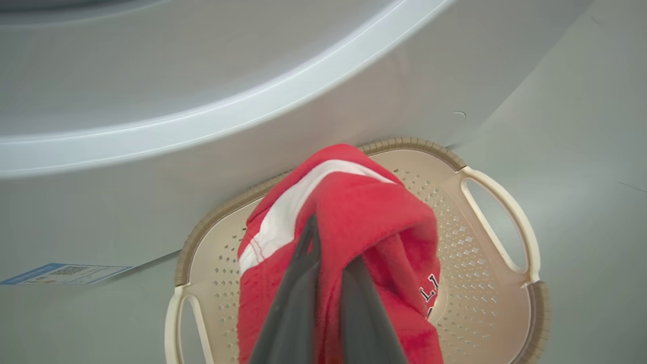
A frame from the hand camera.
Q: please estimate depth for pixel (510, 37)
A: I'd estimate 19.0 cm.
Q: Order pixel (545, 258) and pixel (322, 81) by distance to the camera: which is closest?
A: That would be pixel (322, 81).
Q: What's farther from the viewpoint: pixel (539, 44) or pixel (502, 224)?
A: It's pixel (502, 224).
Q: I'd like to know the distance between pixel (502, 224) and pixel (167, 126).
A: About 45.0 cm.
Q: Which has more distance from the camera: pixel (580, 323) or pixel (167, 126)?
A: Pixel (580, 323) is deeper.
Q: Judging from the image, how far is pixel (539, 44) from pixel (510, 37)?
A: Estimated: 4.1 cm.
